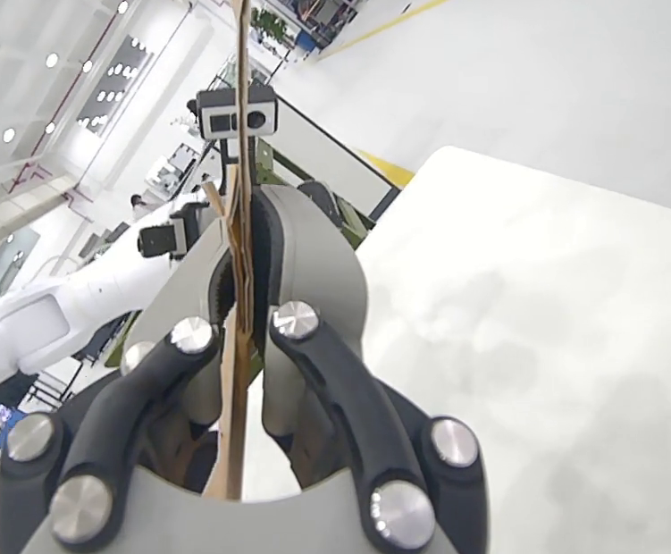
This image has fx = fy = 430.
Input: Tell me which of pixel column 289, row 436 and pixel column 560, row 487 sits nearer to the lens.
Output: pixel column 289, row 436
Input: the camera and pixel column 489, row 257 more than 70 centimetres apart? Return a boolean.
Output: false
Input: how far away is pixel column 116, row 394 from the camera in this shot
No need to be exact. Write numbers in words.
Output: seven centimetres
